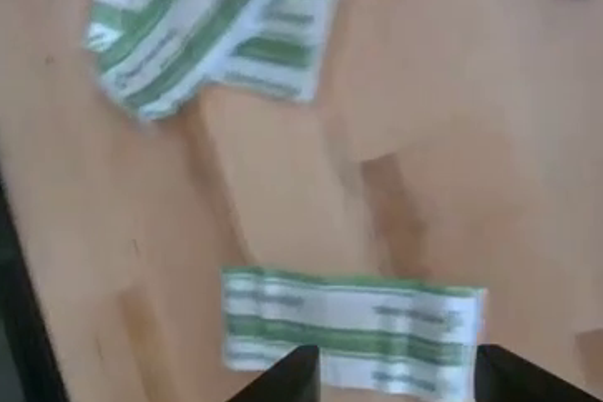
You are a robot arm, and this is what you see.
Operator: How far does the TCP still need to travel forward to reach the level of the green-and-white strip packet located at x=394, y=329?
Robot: Around 45mm
